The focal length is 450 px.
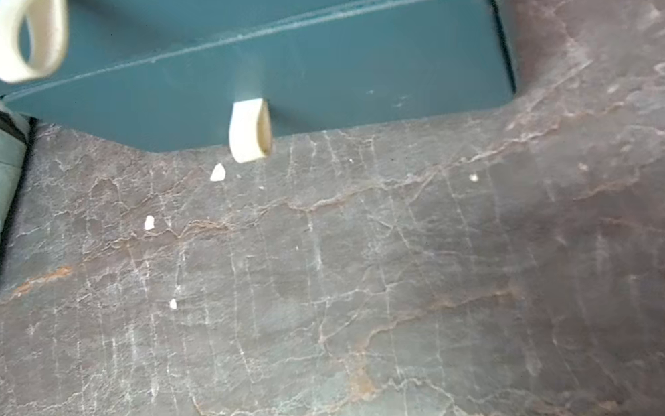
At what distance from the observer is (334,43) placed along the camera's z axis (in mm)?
127

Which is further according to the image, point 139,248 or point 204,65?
point 139,248

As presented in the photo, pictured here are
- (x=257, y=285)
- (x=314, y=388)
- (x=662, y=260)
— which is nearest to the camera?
(x=662, y=260)

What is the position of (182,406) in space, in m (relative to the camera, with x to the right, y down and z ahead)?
(-0.068, 0.085, 0.218)

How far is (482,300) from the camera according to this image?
158mm

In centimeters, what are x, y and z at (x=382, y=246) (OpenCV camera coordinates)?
(2.1, 1.4, 18.1)

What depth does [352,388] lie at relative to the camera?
0.178 metres

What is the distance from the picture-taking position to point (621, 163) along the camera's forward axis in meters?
0.142

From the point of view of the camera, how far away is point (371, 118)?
0.587ft

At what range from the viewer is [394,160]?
18.4 centimetres

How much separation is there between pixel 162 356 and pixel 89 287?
0.065 m

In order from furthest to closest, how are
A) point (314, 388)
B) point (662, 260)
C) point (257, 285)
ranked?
point (257, 285)
point (314, 388)
point (662, 260)

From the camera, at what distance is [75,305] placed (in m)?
0.265

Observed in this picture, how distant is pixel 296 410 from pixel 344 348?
3.3 cm

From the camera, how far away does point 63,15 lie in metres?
0.109

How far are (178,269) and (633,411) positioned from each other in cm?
19.9

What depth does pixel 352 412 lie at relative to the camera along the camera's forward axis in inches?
6.96

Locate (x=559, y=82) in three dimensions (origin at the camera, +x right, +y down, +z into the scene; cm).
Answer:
(8.4, -4.3, 15.6)

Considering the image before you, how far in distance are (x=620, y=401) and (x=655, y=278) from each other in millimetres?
38

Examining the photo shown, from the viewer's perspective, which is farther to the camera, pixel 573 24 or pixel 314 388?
pixel 314 388

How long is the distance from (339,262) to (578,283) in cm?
9.2

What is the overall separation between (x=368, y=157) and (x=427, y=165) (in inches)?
1.05

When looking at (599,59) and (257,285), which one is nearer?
(599,59)
